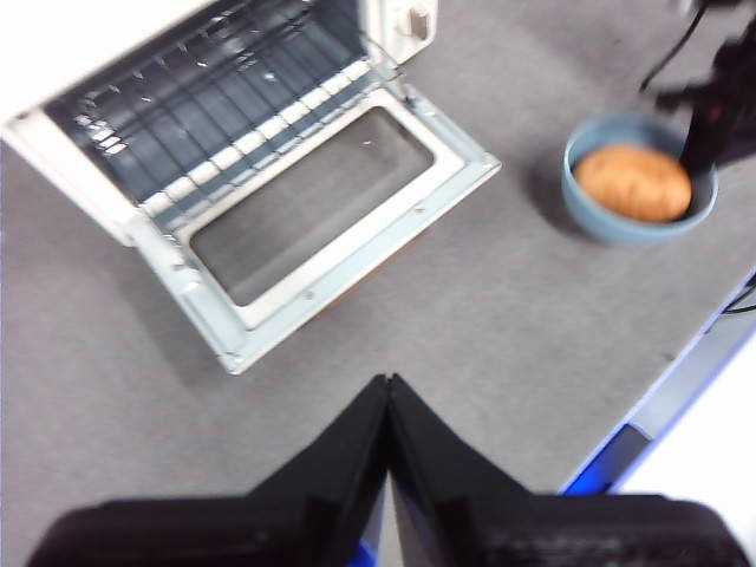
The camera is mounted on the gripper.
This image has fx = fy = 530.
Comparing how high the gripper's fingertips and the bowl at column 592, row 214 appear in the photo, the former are lower.
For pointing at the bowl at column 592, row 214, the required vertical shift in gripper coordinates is down.
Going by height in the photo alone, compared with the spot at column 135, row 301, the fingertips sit lower.
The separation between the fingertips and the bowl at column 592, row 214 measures 38 centimetres.
